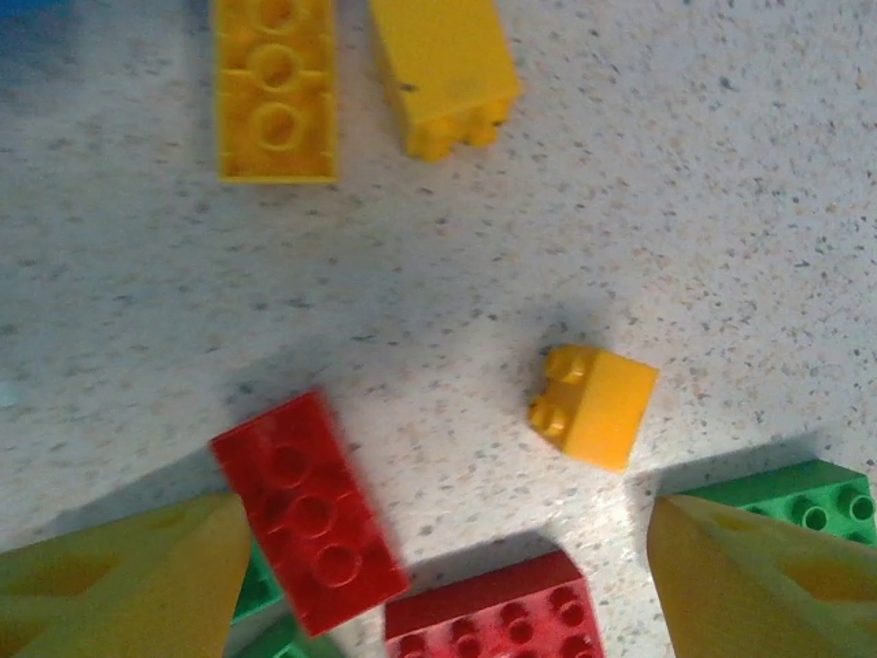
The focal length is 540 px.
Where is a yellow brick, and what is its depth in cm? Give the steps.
Location: (596, 405)
Edges: (571, 457), (607, 351)
Span in pixels = √((607 − 571)² + (457 − 351)²) = 112 px
Real span ≈ 3.1 cm
Distance = focal length × real span / span in pixels = 540 × 3.1 / 112 = 14.9 cm
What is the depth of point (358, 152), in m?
0.169
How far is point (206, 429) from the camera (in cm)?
16.7
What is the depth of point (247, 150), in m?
0.145
